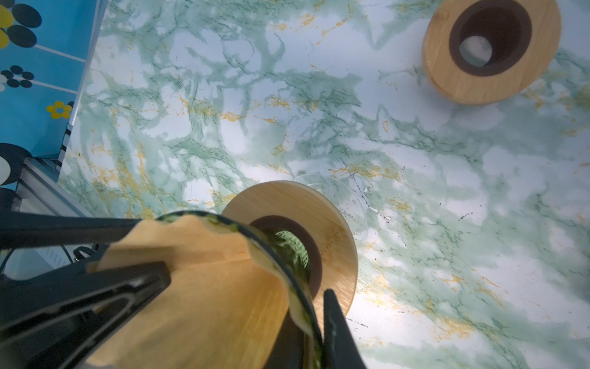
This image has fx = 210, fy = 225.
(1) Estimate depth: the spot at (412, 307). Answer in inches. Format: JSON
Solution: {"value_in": 8.8}
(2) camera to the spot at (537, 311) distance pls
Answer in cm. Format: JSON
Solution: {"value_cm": 18.4}
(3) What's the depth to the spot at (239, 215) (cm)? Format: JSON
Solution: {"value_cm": 14.3}
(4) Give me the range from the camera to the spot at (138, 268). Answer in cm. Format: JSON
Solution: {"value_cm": 9.2}
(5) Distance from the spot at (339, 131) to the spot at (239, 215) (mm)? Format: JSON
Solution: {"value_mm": 149}
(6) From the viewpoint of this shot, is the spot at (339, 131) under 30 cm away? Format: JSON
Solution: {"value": true}
